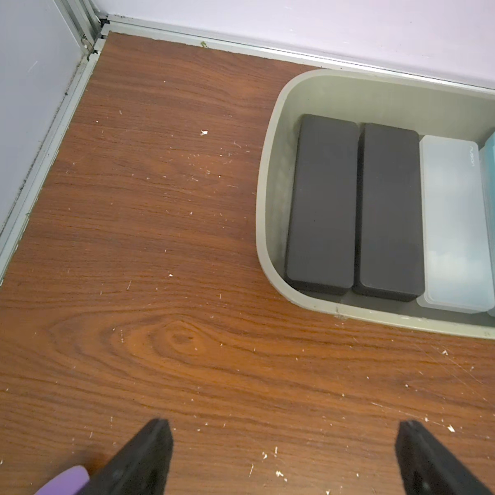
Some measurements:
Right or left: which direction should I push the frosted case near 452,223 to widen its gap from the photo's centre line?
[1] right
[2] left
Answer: 1
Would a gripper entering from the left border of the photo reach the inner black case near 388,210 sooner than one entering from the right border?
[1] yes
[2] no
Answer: 2
